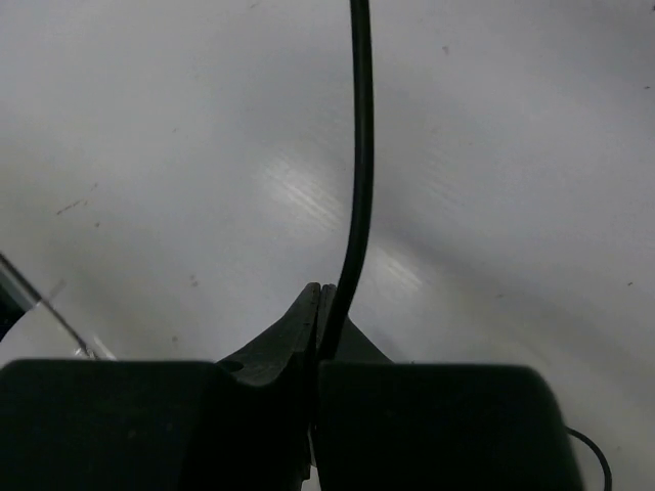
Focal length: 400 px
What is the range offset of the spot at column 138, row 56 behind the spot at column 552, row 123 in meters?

Approximately 0.084 m.

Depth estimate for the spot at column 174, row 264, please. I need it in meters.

Approximately 0.276 m.

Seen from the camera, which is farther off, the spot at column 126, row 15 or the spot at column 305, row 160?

The spot at column 126, row 15.

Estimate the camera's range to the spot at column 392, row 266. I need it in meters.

Approximately 0.243 m.

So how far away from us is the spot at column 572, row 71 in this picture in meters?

Approximately 0.241 m.

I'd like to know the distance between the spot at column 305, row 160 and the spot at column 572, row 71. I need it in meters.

Approximately 0.173 m.

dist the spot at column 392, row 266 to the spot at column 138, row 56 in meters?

Approximately 0.266 m.

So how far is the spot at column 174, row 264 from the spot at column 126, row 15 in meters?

Approximately 0.223 m.

